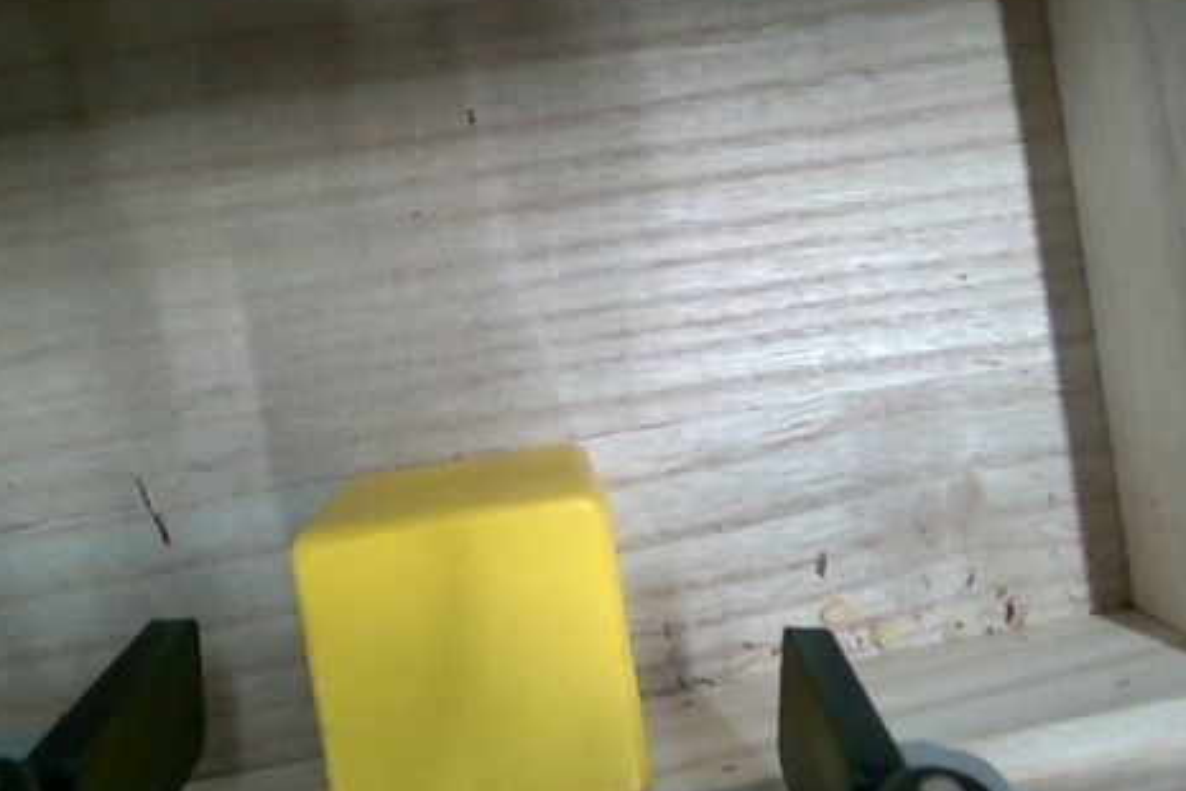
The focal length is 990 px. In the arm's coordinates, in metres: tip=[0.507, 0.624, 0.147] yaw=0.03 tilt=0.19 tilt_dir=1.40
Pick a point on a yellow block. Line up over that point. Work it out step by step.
Yellow block: pixel (460, 583)
Going straight down, the gripper lands at: (499, 651)
Error right in the picture: about -0.006 m
Error up in the picture: about 0.014 m
Picture right, in the arm's axes = (cos(yaw), sin(yaw)) = (cos(0.03), sin(0.03)) = (1.000, 0.030)
Picture up, in the arm's axes = (-sin(yaw), cos(yaw)) = (-0.030, 1.000)
Move = error right * picture right + error up * picture up = -0.006 * (1.000, 0.030) + 0.014 * (-0.030, 1.000) = (-0.006, 0.014) m
Target = tip + move = (0.507, 0.624) + (-0.006, 0.014) = (0.501, 0.638) m
Distance to move = sqrt((-0.006)^2 + 0.014^2) = 0.015 m
Already lined up (within 0.02 m)? 0.015 < 0.02, so yes
